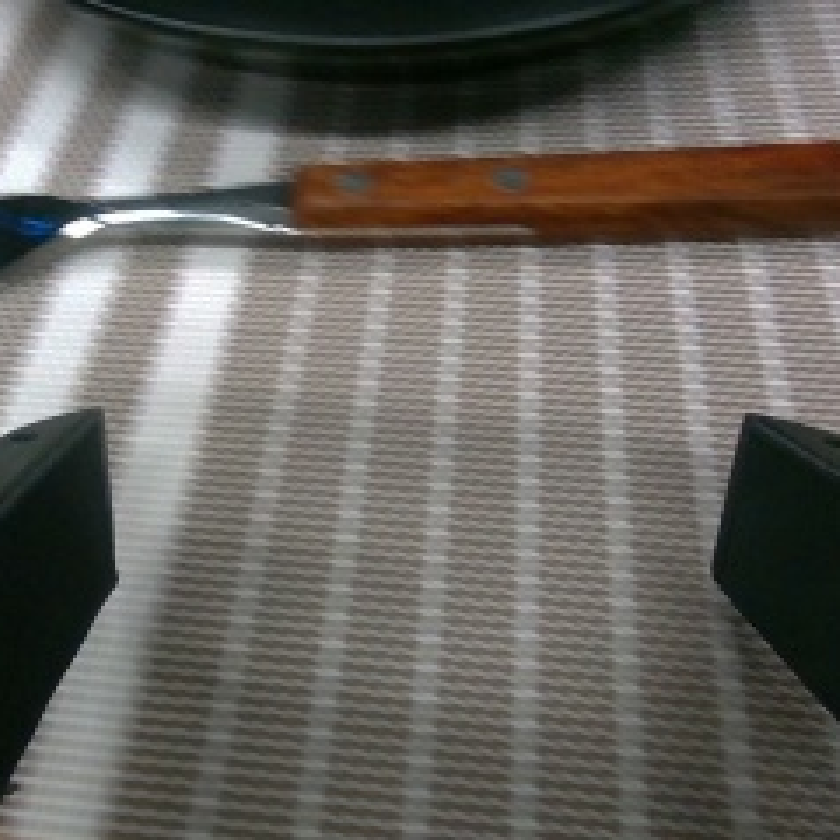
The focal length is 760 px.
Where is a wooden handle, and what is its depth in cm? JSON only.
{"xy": [750, 190], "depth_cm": 12.6}
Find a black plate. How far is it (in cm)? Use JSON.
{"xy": [379, 36], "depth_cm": 12.9}
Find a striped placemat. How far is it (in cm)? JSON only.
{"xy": [425, 645], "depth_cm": 10.1}
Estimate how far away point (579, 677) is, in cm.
9.8
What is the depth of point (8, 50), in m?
0.175
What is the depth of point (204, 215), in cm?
14.0
